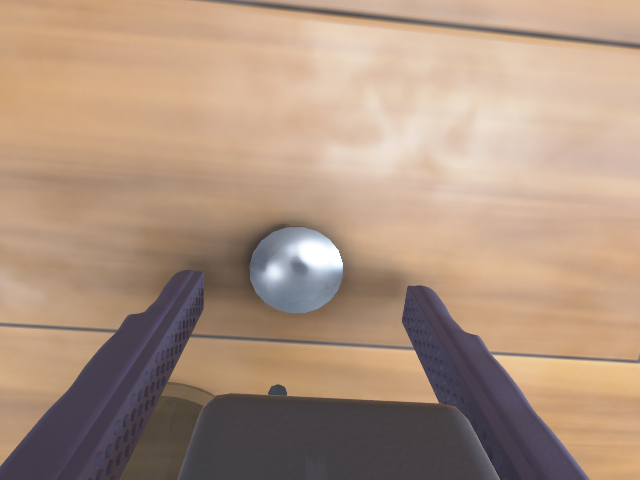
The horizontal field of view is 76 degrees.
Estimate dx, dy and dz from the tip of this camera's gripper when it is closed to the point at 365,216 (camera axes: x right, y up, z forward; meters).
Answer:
(0.025, 0.033, 0.010)

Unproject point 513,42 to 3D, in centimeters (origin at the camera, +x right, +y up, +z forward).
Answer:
(7.4, 7.6, 15.8)

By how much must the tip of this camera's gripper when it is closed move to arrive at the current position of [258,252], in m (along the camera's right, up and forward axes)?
(-0.020, 0.018, 0.004)

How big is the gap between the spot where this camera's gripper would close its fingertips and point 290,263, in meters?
0.015

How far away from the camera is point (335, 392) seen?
0.673 feet

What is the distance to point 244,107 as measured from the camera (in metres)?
0.162

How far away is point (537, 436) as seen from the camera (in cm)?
9.0

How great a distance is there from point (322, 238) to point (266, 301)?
0.037 metres

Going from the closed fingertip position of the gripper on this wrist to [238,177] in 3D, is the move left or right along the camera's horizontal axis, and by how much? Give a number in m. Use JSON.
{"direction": "left", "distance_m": 0.028}

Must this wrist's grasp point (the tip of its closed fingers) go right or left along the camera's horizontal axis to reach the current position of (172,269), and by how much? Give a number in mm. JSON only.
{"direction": "left", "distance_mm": 59}

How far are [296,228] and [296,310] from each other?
0.037 metres

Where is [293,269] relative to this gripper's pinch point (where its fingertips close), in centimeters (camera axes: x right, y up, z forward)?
(-0.5, 1.1, 0.4)

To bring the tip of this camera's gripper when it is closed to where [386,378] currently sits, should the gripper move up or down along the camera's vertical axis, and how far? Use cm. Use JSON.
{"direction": "down", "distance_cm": 4.5}

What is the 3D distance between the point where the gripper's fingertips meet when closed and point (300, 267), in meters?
0.012

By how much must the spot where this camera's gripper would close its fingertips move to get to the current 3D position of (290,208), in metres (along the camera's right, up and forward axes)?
(-0.007, 0.036, 0.008)

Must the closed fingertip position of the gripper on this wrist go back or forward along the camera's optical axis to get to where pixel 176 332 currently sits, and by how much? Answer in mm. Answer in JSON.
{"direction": "back", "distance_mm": 39}

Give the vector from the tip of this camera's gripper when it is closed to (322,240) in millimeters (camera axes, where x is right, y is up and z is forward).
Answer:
(7, 23, 3)

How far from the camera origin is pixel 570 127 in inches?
6.65

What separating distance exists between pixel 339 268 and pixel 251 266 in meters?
0.037

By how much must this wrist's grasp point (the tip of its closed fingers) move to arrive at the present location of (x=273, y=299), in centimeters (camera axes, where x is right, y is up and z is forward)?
(-1.4, -0.2, 0.9)
